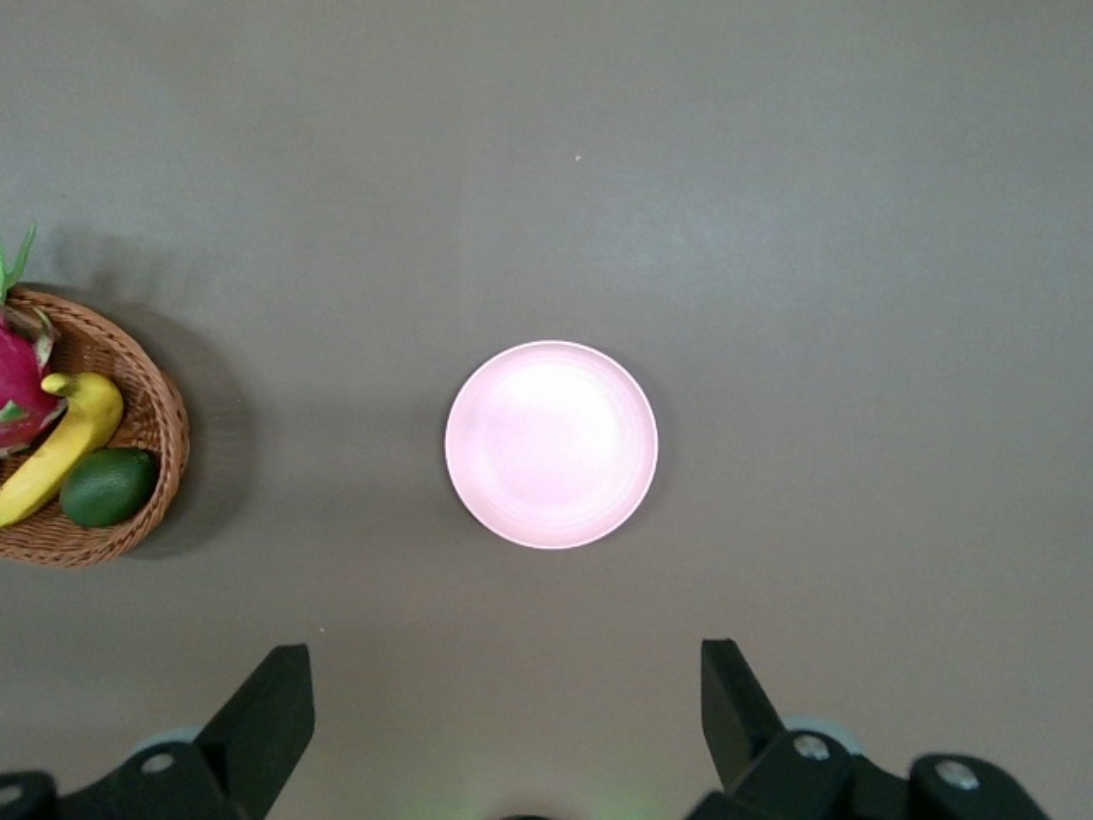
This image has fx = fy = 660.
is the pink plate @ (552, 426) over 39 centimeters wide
Nope.
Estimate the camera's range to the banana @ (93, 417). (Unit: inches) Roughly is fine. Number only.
23
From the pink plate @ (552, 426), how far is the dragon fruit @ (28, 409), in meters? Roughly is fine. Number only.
0.46
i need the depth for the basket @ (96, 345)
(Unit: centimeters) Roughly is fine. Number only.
61
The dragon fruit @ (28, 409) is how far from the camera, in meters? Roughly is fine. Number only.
0.57
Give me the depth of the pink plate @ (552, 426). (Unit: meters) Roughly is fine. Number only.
0.63
